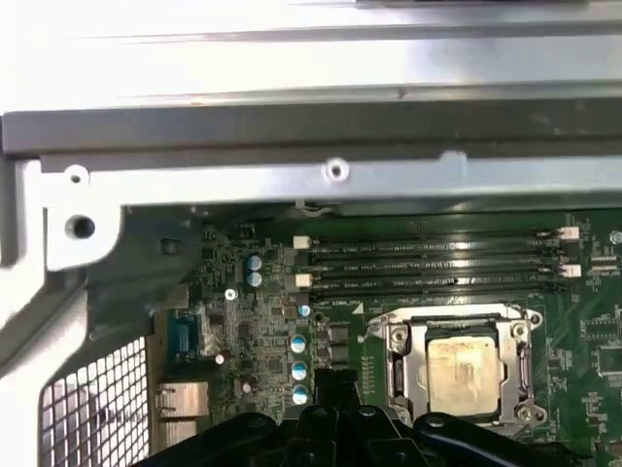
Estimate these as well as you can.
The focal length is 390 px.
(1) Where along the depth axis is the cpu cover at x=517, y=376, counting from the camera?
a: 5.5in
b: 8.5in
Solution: b: 8.5in
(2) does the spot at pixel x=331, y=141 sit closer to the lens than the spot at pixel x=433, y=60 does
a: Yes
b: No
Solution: a: Yes
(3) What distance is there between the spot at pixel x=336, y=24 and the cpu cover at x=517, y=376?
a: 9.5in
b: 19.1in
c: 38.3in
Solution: a: 9.5in
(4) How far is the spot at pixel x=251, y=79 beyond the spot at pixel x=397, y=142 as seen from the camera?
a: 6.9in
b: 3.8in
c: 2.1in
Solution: a: 6.9in
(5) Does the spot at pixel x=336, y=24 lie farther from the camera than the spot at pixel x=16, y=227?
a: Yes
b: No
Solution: a: Yes
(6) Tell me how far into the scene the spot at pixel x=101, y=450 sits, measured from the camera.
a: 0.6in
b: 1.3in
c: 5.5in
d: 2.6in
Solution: c: 5.5in
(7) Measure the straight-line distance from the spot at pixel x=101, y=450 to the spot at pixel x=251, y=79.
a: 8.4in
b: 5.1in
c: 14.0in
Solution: a: 8.4in
